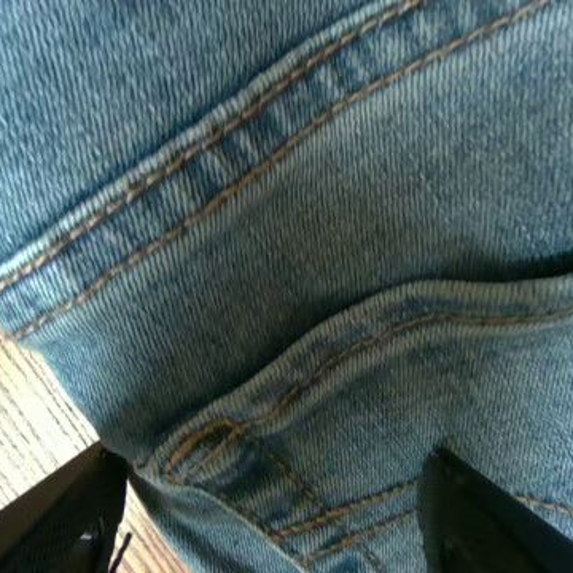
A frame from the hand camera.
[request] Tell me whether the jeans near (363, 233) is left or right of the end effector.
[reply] right
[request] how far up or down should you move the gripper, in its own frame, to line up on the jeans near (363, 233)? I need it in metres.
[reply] 0.039 m up
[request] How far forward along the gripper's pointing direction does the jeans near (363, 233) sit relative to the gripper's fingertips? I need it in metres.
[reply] 0.021 m
